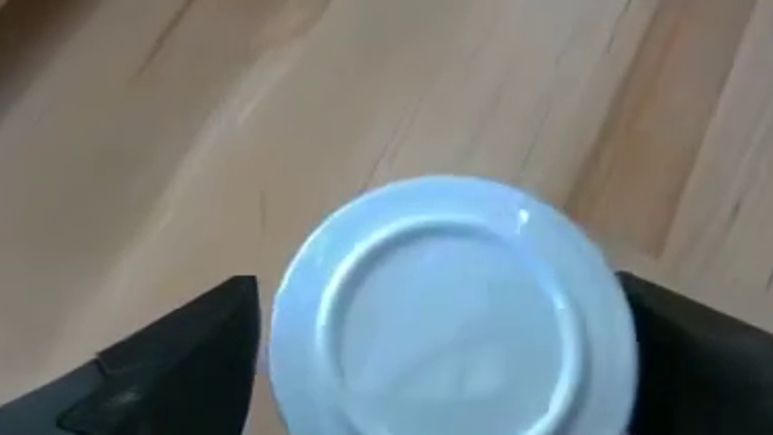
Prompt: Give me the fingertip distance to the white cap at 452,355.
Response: roughly 1 inch

